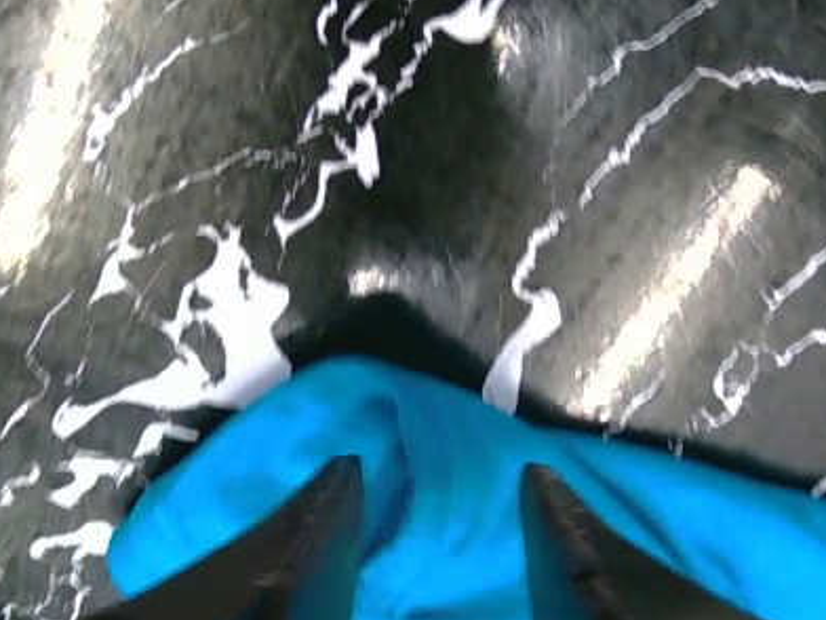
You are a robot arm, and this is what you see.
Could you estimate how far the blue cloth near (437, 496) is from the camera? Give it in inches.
5.9
